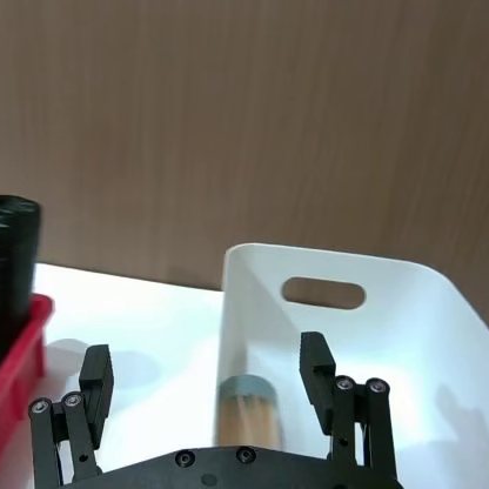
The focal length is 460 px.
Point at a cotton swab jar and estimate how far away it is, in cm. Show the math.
Position in the image: (247, 401)
Endpoints: (218, 409), (278, 413)
Size in pixels = √((278 - 218)² + (413 - 409)²) = 60 px
True size ≈ 4.5 cm
Depth = focal length · true size / size in pixels = 460 · 4.5 / 60 = 34.5 cm
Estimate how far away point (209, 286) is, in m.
0.55
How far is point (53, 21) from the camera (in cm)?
46.2
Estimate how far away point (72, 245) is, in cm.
56.4
